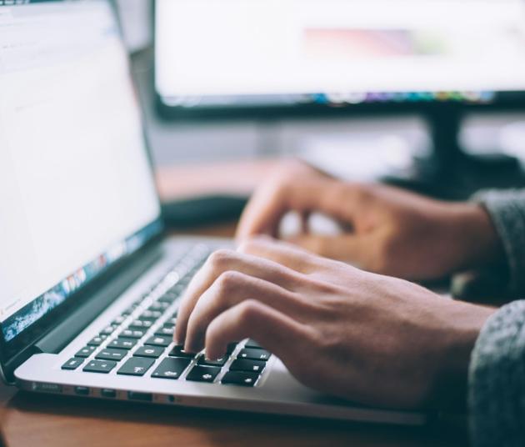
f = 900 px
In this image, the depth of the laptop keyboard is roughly 480 mm.
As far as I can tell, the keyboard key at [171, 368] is 455 mm from the camera.
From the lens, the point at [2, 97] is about 496 mm away.
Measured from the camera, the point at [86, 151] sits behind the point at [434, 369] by 160 mm.
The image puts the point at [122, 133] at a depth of 652 mm.
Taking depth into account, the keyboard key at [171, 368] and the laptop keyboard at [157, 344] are 29 mm apart.
